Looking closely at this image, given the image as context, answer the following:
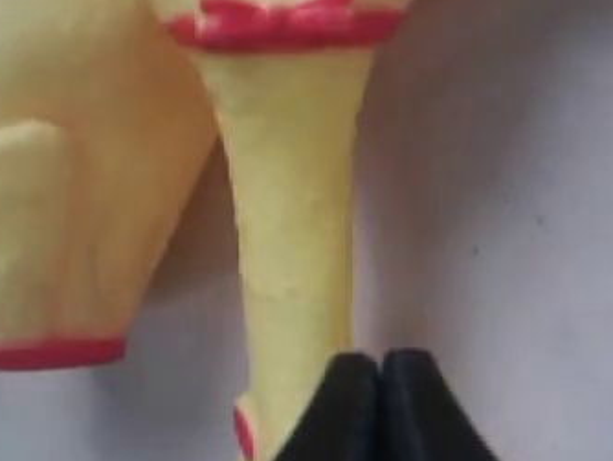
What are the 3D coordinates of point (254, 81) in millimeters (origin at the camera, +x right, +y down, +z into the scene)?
(-10, -29, 179)

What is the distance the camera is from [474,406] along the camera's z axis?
0.235 meters

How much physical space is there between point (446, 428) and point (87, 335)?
142mm

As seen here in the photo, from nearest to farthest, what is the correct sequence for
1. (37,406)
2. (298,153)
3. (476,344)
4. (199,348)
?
(298,153)
(476,344)
(199,348)
(37,406)

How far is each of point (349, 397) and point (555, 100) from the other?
0.146m

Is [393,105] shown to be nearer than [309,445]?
No

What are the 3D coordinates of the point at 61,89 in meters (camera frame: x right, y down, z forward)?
(-0.053, -0.031, 0.200)

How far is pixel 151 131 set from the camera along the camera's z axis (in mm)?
218

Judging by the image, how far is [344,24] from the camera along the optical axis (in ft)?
0.561

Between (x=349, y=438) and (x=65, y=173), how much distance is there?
13.0 centimetres

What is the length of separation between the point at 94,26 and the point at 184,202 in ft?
0.180

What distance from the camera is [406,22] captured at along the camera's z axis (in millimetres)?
240

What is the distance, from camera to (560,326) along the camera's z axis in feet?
0.739

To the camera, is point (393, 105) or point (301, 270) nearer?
point (301, 270)

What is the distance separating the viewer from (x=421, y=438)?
0.304ft

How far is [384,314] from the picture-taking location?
244 millimetres

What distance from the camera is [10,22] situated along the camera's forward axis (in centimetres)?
19.4

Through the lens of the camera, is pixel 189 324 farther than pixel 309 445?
Yes

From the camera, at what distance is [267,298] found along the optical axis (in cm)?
19.6

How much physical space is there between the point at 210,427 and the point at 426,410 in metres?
0.176

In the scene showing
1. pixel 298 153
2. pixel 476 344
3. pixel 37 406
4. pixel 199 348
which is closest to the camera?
pixel 298 153

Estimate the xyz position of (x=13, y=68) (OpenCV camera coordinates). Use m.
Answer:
(-0.061, -0.034, 0.195)

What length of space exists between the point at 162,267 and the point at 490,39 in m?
0.115
